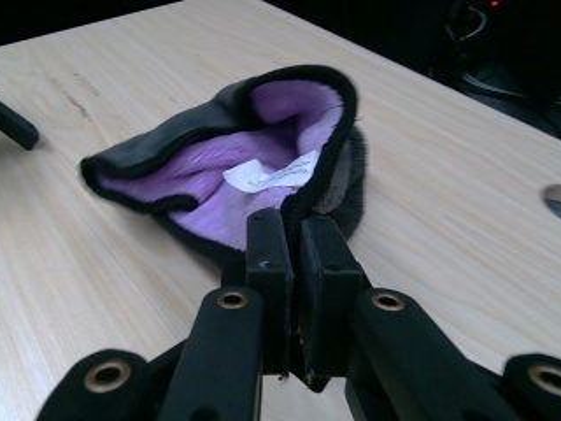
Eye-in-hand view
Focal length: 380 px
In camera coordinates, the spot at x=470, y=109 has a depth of 413 mm.
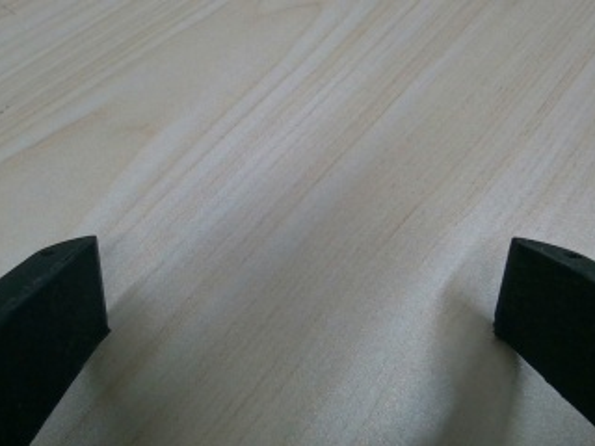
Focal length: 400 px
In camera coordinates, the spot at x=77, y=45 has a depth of 134 mm.
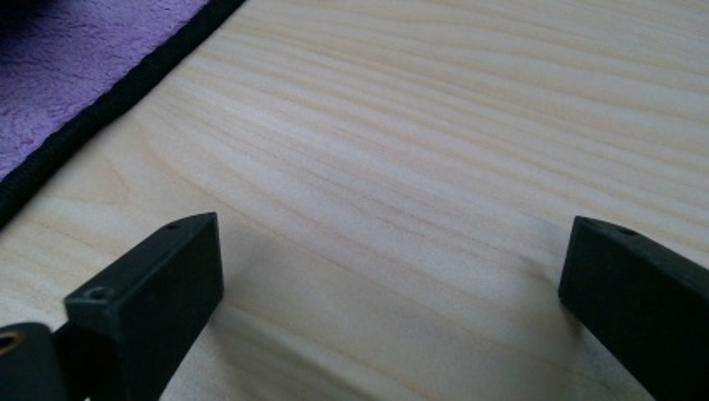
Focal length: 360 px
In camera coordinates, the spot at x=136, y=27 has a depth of 138 mm.
